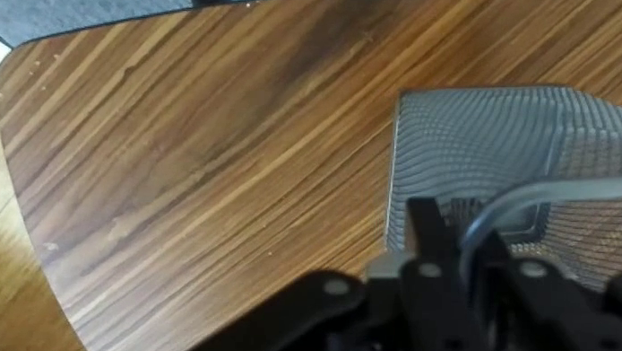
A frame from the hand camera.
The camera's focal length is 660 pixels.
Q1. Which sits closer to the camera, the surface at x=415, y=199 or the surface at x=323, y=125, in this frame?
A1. surface at x=415, y=199

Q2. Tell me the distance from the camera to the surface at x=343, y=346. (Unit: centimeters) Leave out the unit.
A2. 11.8

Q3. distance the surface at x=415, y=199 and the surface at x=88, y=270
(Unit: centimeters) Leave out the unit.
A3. 21.1

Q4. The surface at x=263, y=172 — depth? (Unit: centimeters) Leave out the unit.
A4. 30.5

